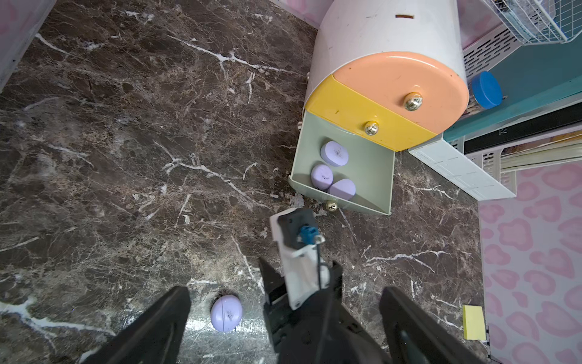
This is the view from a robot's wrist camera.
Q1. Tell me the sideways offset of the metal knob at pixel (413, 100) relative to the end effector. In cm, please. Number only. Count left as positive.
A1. -17.3

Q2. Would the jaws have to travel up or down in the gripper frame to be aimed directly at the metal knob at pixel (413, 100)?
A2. up

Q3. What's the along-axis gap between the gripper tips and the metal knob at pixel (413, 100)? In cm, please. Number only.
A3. 22.7

